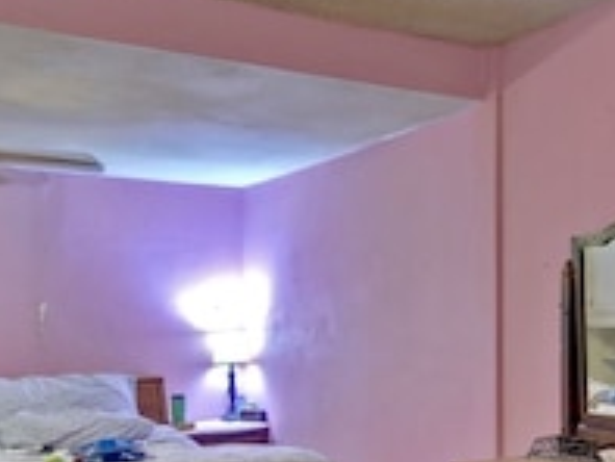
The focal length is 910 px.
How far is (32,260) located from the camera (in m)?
5.07

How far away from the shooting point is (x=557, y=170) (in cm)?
315

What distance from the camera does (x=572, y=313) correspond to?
2.97 m

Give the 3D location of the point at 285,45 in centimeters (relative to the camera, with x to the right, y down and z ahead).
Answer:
(-6, -61, 313)

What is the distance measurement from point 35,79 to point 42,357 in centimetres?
216

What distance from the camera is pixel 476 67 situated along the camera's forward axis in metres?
3.49

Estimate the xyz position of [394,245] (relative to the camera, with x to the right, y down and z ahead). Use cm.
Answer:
(41, 7, 412)

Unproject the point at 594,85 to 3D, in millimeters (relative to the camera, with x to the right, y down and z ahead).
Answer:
(968, -480, 3005)

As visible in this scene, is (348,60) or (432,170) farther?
(432,170)

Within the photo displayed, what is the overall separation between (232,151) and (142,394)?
1538 millimetres

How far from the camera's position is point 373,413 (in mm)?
4231

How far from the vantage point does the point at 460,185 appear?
3.68 m

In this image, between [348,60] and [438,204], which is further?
[438,204]

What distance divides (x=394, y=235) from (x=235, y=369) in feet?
5.83

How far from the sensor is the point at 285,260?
5087 millimetres

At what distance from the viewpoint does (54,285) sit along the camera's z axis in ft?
16.8

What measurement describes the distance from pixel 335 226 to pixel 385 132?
70 cm

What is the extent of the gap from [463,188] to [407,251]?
0.48m

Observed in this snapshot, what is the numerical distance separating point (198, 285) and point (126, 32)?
2.75 meters

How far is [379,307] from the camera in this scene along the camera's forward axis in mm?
4220
